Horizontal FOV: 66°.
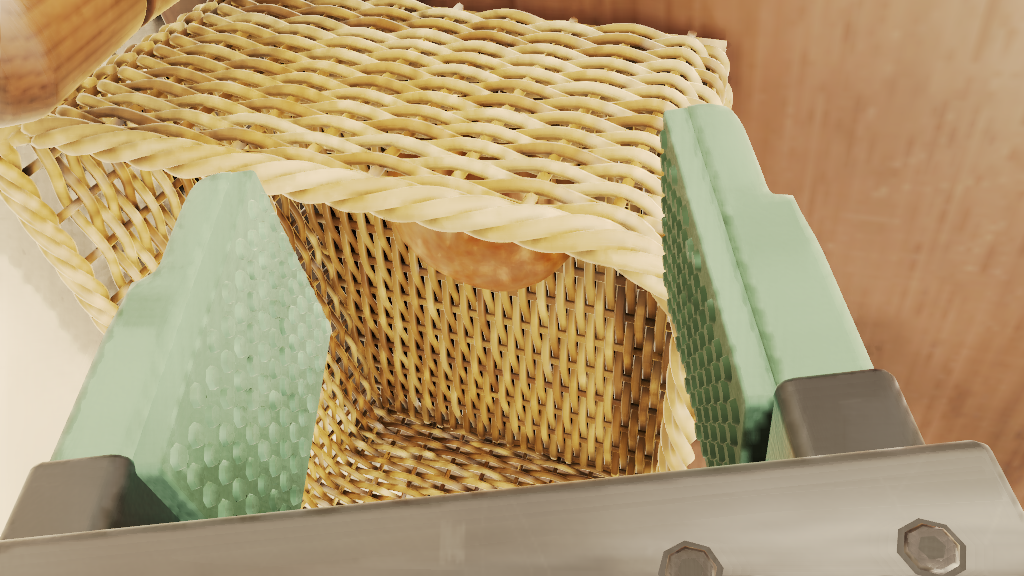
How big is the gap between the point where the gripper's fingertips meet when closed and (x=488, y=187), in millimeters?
83

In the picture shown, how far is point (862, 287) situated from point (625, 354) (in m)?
0.125

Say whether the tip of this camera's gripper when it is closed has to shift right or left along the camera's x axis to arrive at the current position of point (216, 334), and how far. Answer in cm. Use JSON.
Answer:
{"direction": "left", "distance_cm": 3.1}

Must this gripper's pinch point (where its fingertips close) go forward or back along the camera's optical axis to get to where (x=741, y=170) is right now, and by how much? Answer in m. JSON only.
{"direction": "back", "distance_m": 0.029}

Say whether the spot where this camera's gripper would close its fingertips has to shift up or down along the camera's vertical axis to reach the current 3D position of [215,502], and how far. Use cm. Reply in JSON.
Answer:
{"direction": "down", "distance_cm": 3.5}

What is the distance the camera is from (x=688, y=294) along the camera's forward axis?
10.7 centimetres

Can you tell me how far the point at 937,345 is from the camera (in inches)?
13.70

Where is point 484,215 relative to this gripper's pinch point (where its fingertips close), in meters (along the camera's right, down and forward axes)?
(-0.001, -0.009, 0.067)

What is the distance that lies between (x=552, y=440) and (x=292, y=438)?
408 mm

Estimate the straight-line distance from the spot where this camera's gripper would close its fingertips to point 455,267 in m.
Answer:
0.197

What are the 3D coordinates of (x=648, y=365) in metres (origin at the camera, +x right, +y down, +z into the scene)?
(0.072, 0.041, 0.419)

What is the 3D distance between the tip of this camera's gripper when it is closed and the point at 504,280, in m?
0.197

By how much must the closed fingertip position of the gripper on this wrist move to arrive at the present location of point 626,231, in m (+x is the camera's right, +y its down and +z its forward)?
(0.033, -0.004, 0.060)

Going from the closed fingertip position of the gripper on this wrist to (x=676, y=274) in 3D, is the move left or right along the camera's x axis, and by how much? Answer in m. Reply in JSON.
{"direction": "right", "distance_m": 0.030}

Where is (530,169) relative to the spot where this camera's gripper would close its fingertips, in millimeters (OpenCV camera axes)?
(11, -23, 85)

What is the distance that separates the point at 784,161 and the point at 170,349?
0.864 feet

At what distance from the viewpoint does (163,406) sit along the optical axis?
0.090 metres

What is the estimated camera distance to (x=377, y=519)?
0.068 meters

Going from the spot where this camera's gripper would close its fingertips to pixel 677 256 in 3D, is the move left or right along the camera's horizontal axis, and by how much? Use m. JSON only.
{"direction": "right", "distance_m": 0.029}

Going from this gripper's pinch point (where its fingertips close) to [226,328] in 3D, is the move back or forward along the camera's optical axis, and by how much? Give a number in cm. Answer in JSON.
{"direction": "back", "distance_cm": 2.8}
